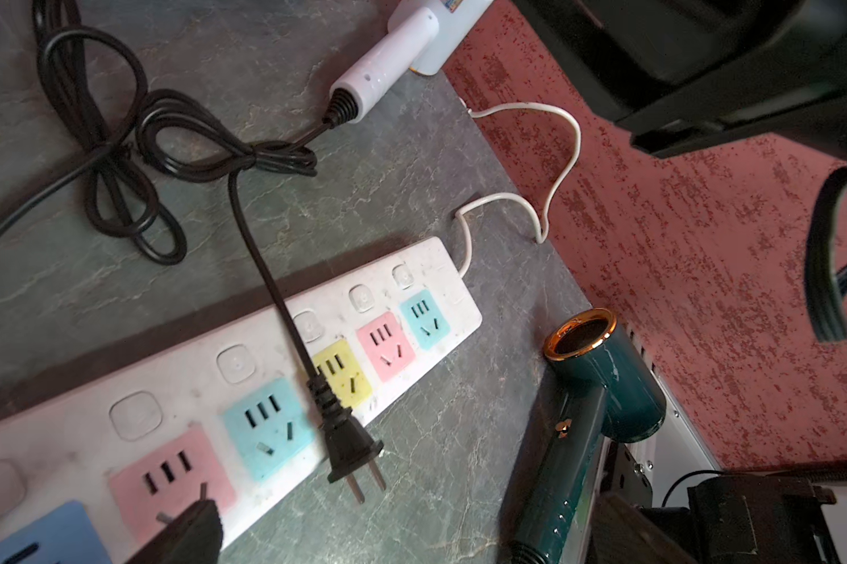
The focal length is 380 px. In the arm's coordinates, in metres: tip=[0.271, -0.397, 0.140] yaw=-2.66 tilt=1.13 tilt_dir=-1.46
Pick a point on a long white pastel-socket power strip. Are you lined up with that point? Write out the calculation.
Long white pastel-socket power strip: pixel (207, 413)
Spot straight below the gripper: (261, 526)
Offset right in the image ≈ -0.032 m
Offset up in the image ≈ 0.038 m
Image right, in the arm's axes = (cos(yaw), sin(yaw)) = (cos(-2.66), sin(-2.66)) = (-0.886, -0.463)
Image up, in the arm's axes = (-sin(yaw), cos(yaw)) = (0.463, -0.886)
Move = offset right × image right + offset up × image up = -0.032 × (-0.886, -0.463) + 0.038 × (0.463, -0.886) = (0.046, -0.019) m
Goal = tip + move = (0.271, -0.397) + (0.046, -0.019) = (0.317, -0.416) m
Length of the move = √(0.046² + (-0.019)²) = 0.050 m
Lined up (within 0.02 m)? 0.050 ≥ 0.02, so no
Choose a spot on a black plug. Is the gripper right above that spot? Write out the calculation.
Black plug: pixel (355, 449)
Spot straight below the gripper: (261, 526)
Offset right in the image ≈ 0.032 m
Offset up in the image ≈ 0.029 m
Image right, in the arm's axes = (cos(yaw), sin(yaw)) = (cos(-2.66), sin(-2.66)) = (-0.886, -0.463)
Image up, in the arm's axes = (-sin(yaw), cos(yaw)) = (0.463, -0.886)
Move = offset right × image right + offset up × image up = 0.032 × (-0.886, -0.463) + 0.029 × (0.463, -0.886) = (-0.015, -0.041) m
Goal = tip + move = (0.271, -0.397) + (-0.015, -0.041) = (0.256, -0.438) m
Length of the move = √((-0.015)² + (-0.041)²) = 0.044 m
Lined up (within 0.02 m)? 0.044 ≥ 0.02, so no
